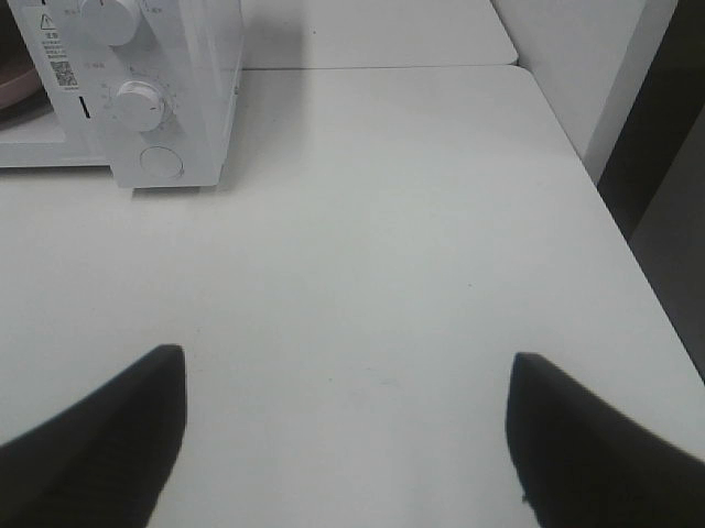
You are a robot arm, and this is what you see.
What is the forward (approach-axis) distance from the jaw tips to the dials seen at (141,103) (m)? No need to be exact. 0.34 meters ahead.
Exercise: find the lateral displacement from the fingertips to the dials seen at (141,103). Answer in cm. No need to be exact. About 15 centimeters left.
